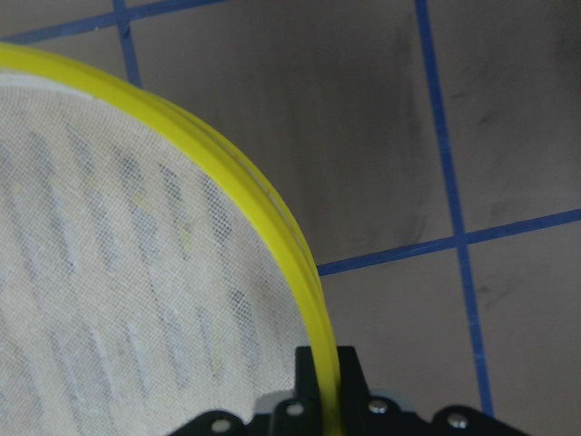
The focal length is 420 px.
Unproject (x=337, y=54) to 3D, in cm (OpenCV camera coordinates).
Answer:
(3.2, -12.6, 33.0)

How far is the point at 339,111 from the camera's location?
33.4 centimetres

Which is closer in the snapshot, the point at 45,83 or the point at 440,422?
the point at 440,422

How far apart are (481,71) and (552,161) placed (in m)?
0.09

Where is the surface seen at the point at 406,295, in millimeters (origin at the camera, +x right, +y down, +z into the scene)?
(91, 66, 346)

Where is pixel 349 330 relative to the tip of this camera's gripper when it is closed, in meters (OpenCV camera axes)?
(0.033, 0.035, 0.187)

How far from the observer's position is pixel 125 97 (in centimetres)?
11.2

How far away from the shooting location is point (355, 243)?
342 mm

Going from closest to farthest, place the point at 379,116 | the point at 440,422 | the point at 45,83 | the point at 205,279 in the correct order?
the point at 440,422
the point at 45,83
the point at 205,279
the point at 379,116

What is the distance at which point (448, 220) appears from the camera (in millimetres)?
342

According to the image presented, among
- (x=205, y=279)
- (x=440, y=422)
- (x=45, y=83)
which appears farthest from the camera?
(x=205, y=279)

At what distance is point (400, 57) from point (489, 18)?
7.7 cm

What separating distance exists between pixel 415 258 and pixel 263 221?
25.1cm

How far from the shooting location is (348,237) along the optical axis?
341 mm

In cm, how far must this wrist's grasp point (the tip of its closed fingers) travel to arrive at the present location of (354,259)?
18.8

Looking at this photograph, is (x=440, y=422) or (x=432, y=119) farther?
(x=432, y=119)

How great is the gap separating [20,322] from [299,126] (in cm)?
23.4

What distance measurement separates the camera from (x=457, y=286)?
13.63 inches

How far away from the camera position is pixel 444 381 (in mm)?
352

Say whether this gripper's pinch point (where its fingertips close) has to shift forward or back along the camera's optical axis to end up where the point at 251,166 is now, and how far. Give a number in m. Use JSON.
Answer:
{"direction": "back", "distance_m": 0.026}

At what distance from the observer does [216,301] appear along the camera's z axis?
0.15m

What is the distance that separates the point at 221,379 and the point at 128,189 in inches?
3.12

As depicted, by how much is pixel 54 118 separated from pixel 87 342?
84 millimetres

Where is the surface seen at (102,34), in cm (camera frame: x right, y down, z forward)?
(-15.0, -14.0, 32.4)

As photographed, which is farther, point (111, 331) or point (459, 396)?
point (459, 396)

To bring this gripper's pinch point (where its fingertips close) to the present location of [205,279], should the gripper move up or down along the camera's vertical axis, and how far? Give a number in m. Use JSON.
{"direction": "up", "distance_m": 0.037}

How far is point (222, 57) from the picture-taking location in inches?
12.91
